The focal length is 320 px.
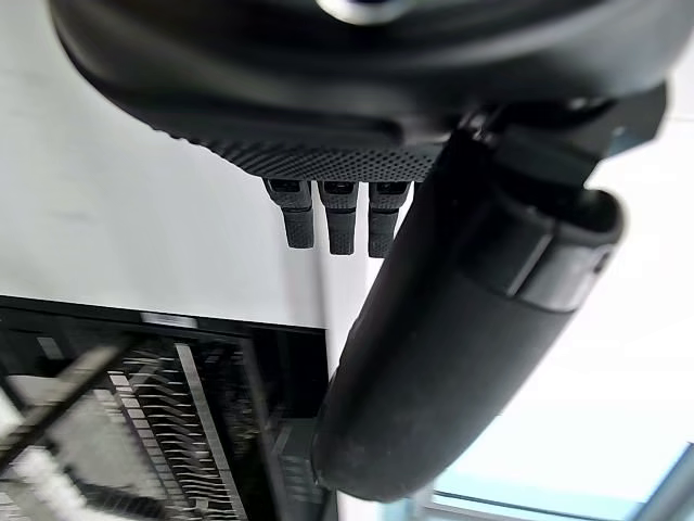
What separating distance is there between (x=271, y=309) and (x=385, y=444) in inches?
12.15

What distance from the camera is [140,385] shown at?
0.455 m

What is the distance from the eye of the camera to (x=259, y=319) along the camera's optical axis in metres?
0.364

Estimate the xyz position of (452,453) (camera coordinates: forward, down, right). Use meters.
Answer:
(0.061, 0.033, 0.017)

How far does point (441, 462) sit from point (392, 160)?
69mm

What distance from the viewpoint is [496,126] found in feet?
0.149

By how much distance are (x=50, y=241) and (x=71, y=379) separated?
0.519 feet

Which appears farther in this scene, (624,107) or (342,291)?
(342,291)

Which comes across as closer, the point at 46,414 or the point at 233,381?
the point at 46,414

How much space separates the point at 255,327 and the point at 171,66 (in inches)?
14.16

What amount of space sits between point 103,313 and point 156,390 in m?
0.130

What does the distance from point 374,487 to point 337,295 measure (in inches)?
9.66

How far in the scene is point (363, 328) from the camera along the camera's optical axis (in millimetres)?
61

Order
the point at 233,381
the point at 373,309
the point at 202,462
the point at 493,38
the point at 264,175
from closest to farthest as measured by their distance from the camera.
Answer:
the point at 493,38, the point at 373,309, the point at 264,175, the point at 233,381, the point at 202,462

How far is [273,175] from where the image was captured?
9.9 centimetres

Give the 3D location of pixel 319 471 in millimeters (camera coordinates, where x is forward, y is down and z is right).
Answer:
(80, 48, -11)

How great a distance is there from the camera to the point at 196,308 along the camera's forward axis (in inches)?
14.85

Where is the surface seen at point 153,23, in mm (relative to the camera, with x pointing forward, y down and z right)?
(37, -29, -24)

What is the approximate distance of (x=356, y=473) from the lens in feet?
0.230

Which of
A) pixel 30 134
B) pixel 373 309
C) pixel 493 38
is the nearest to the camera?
pixel 493 38

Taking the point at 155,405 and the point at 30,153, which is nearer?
the point at 30,153

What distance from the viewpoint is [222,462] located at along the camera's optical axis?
1.759 feet

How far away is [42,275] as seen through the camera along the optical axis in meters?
0.397
